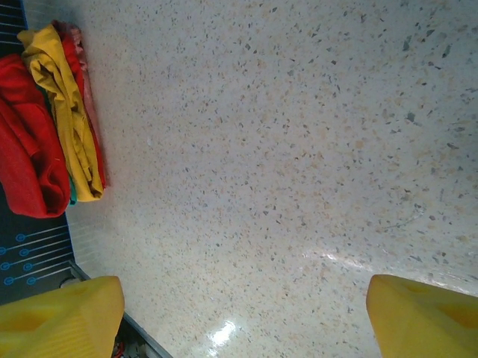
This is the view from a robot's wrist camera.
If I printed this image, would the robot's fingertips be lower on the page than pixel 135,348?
no
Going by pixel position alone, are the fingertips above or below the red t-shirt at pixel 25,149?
below
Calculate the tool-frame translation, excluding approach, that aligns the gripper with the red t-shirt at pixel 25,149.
26.6 cm left; 4.9 cm down
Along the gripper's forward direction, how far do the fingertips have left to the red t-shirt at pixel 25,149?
26.8 cm
